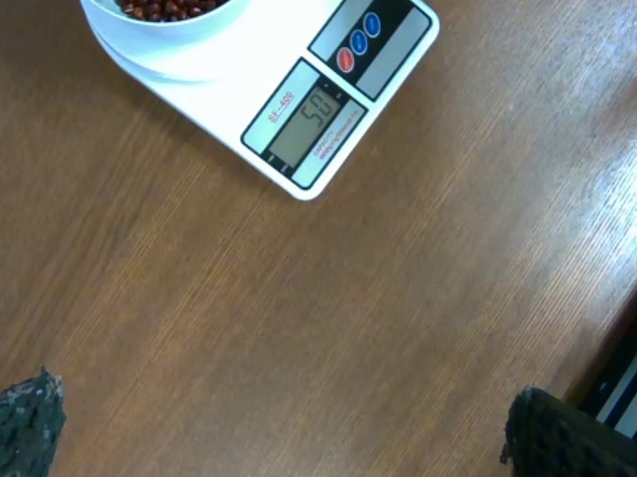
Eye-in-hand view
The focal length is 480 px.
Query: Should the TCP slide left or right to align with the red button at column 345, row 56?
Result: Right
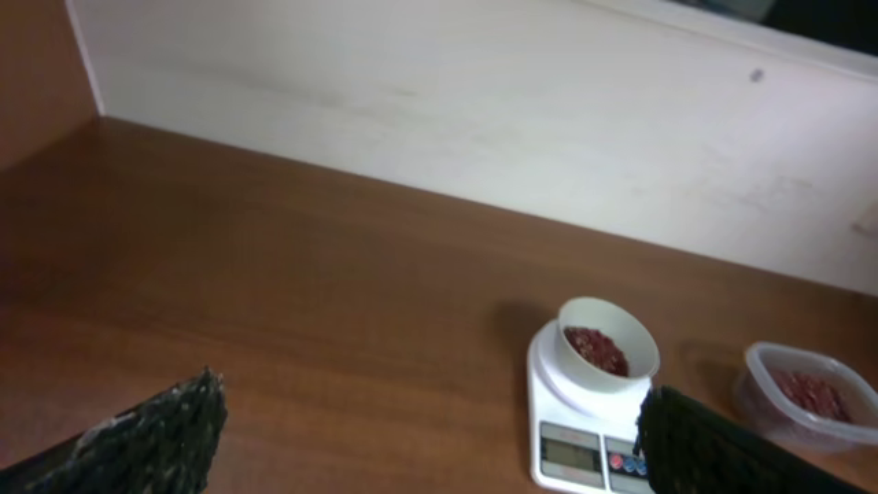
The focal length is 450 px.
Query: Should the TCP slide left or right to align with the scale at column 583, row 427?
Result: Right
